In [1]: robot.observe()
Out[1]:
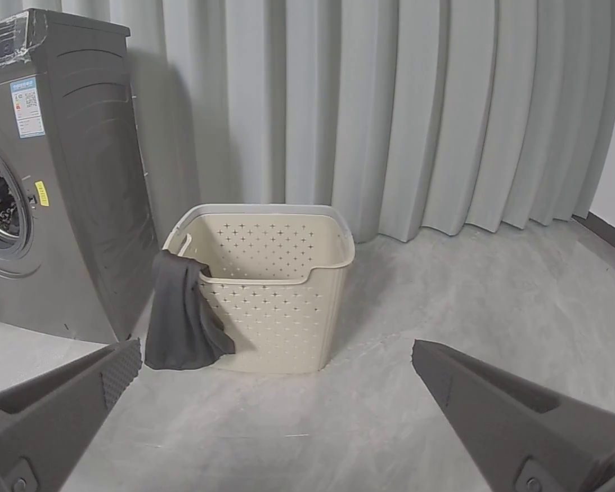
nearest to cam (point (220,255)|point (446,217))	point (220,255)
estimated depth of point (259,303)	0.578 m
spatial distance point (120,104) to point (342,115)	0.729 m
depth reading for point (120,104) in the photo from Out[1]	0.630 m
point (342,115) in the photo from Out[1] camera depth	0.976 m
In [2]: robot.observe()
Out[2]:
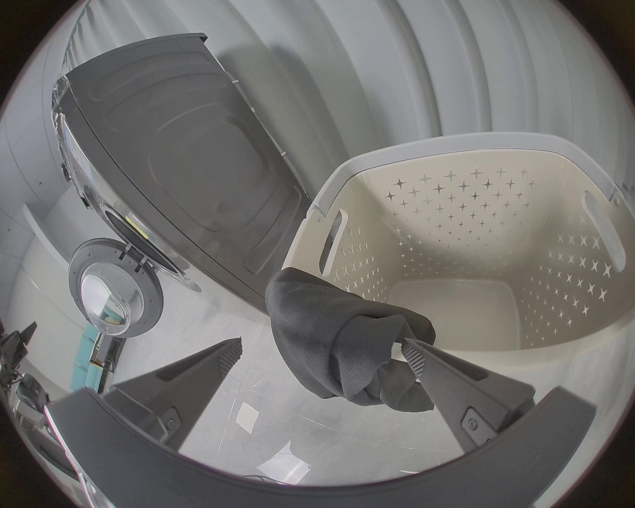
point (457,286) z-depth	0.348 m
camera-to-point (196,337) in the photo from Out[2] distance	0.724 m
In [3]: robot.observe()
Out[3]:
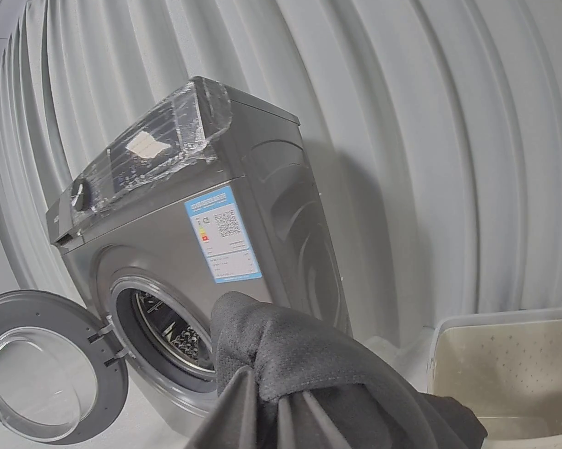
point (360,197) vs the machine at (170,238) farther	point (360,197)
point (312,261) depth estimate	0.424 m
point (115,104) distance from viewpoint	0.851 m
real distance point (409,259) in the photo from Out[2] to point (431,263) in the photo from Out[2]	0.052 m
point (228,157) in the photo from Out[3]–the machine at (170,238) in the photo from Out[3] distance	0.138 m
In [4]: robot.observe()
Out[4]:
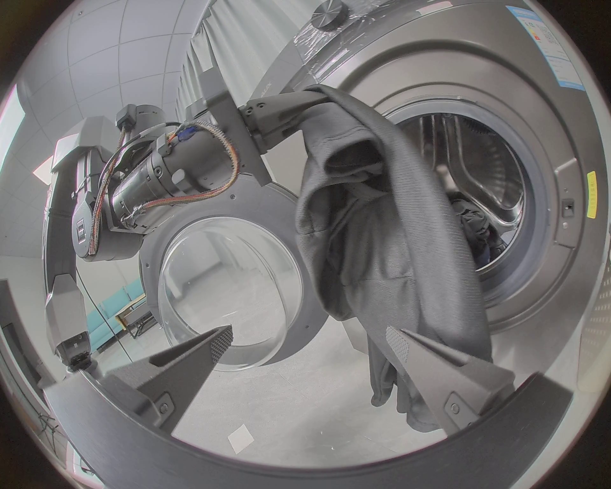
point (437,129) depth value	0.299 m
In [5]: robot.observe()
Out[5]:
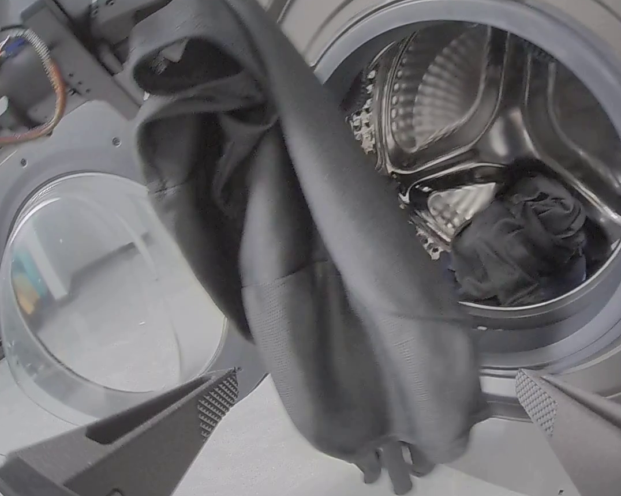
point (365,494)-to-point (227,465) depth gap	0.152 m
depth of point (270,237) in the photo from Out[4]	0.299 m
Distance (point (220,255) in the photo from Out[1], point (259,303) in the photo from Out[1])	0.280 m
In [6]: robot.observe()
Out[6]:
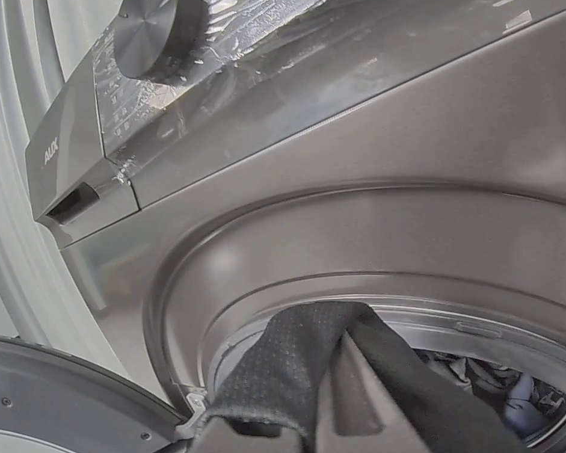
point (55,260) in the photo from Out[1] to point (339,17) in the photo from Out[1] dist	1.093 m
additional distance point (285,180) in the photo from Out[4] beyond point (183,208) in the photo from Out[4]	0.096 m
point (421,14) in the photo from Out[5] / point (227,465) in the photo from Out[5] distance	0.806 m
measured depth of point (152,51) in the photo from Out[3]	0.734 m
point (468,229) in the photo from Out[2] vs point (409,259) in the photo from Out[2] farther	point (409,259) in the photo from Out[2]
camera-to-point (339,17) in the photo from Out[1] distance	0.785 m
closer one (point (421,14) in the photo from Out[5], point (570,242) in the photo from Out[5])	point (421,14) in the photo from Out[5]
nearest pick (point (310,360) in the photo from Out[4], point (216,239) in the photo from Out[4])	point (216,239) in the photo from Out[4]
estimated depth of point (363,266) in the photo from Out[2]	0.311 m
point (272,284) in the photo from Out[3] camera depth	0.275 m
